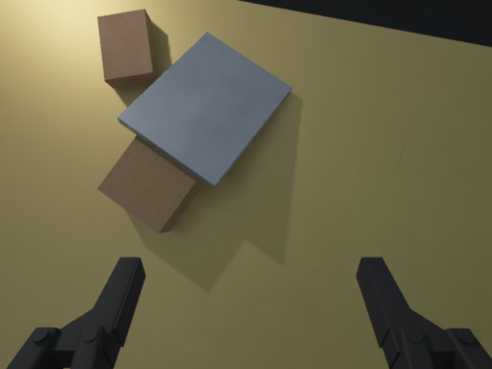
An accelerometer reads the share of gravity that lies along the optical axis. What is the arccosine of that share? 6°
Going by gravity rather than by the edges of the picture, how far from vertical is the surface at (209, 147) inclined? 72°
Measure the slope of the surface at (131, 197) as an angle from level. 0°
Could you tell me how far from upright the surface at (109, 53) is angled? 90°
